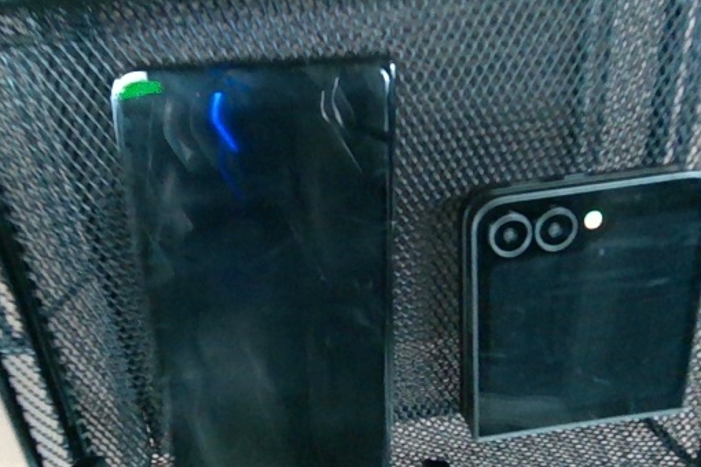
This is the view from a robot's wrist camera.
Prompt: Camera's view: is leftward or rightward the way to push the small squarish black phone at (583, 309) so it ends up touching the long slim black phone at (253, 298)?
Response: Leftward.

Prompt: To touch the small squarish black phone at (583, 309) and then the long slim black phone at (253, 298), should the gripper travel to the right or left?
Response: Left.

